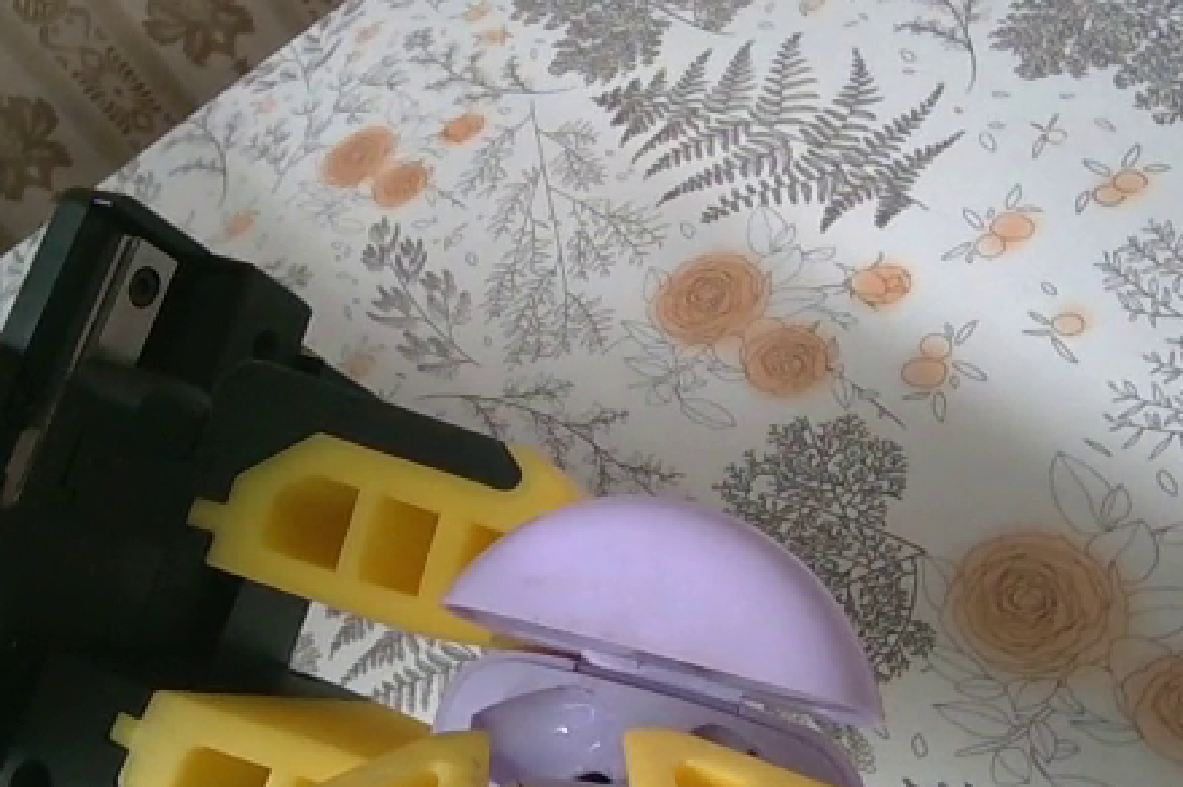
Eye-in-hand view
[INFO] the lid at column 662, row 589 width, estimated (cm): 1.8
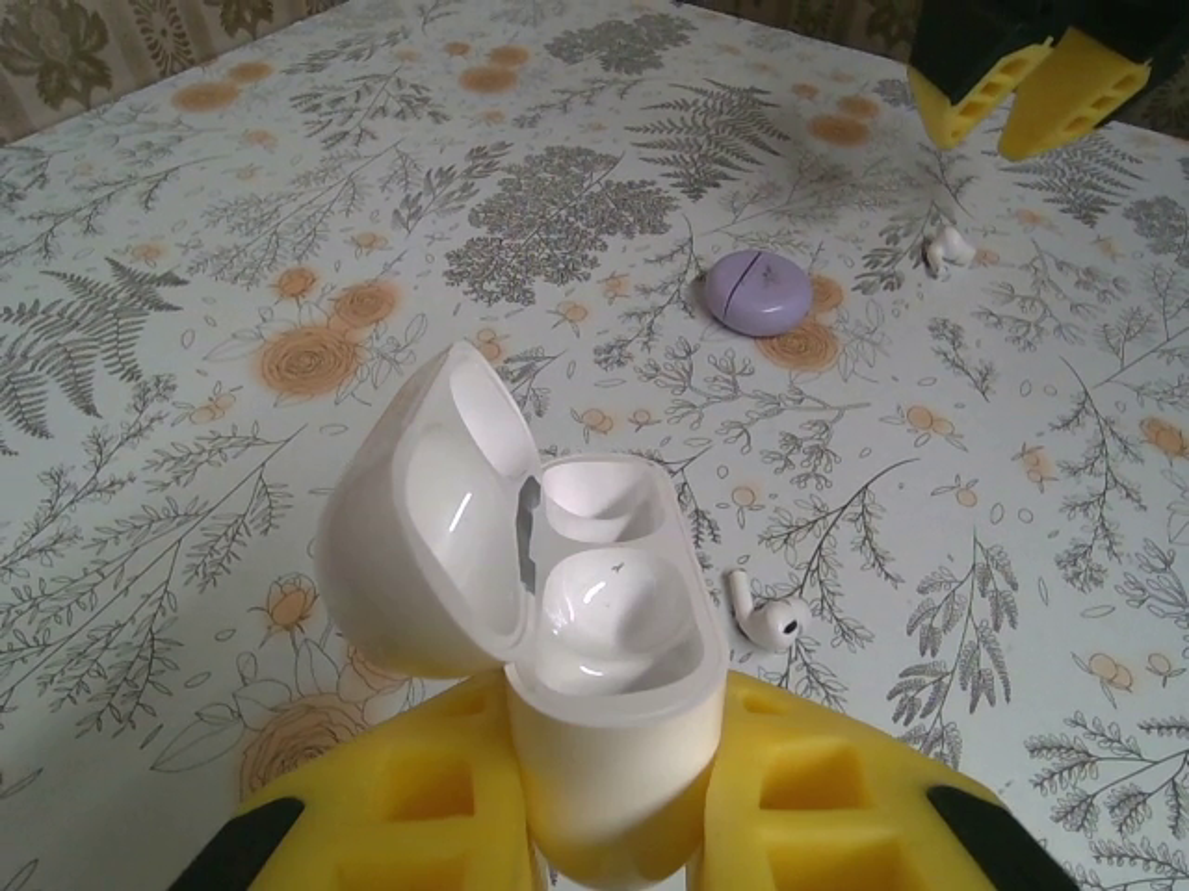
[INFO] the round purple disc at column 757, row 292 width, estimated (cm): 4.8
